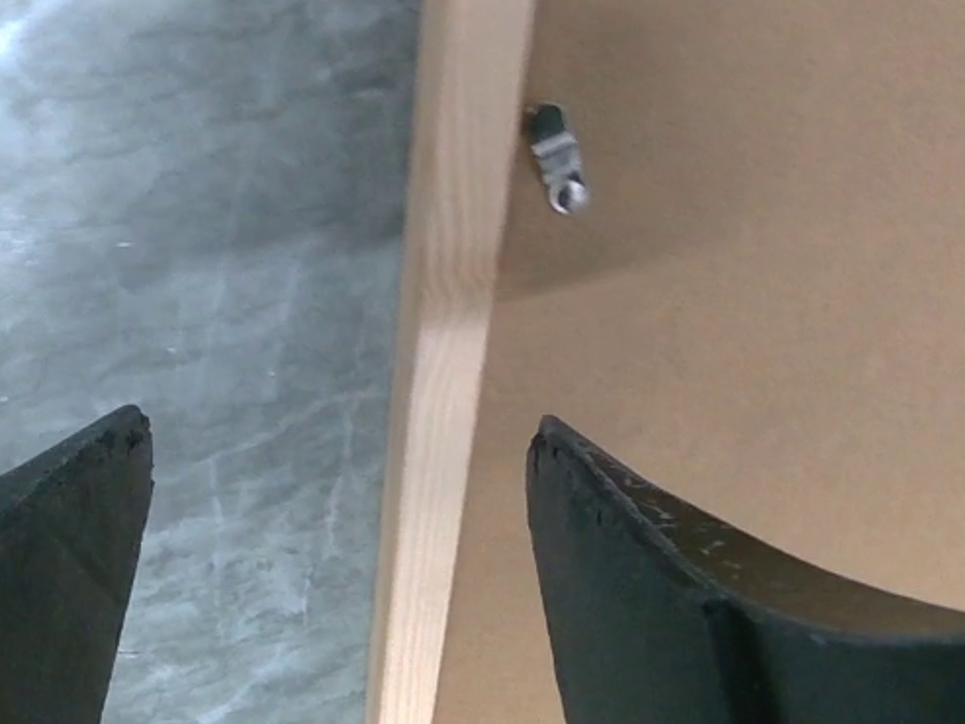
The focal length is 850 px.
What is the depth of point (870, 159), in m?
0.173
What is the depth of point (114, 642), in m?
0.129
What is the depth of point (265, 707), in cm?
24.9
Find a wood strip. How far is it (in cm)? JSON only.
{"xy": [453, 265], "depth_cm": 16.5}
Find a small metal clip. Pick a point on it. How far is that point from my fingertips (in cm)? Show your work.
Where the fingertips would meet: at (338, 427), depth: about 14.9 cm
Small metal clip: at (551, 141), depth: about 16.1 cm
Forward = object depth - fingertip depth = 16.1 - 14.9 = 1.2 cm
Right of the fingertips: about 4.0 cm
Down from the fingertips: about -5.3 cm
Total distance = sqrt(forward^2 + right^2 + down^2) = sqrt(1.2^2 + 4.0^2 + (-5.3)^2) = 6.7 cm
